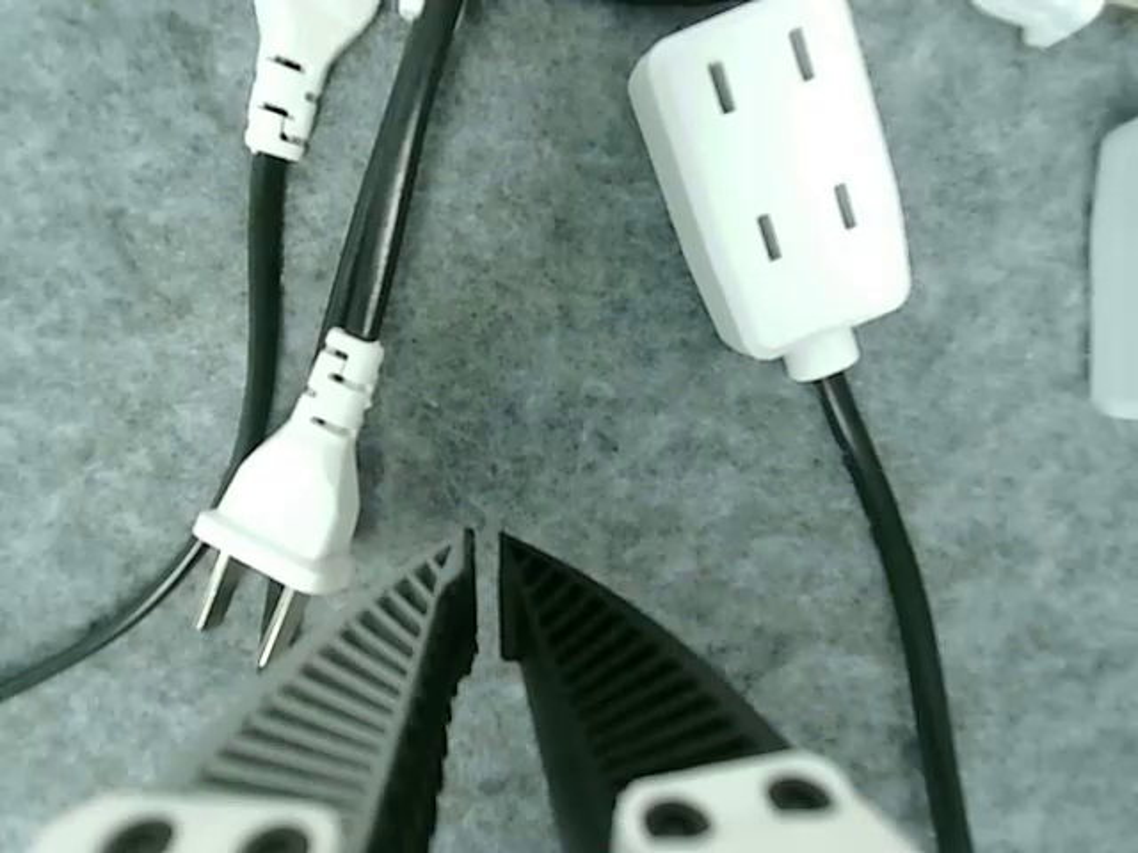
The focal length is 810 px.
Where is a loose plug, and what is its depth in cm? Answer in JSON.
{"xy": [287, 507], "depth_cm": 10.5}
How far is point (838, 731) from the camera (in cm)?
12.4
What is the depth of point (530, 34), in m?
0.109
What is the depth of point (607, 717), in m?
0.083
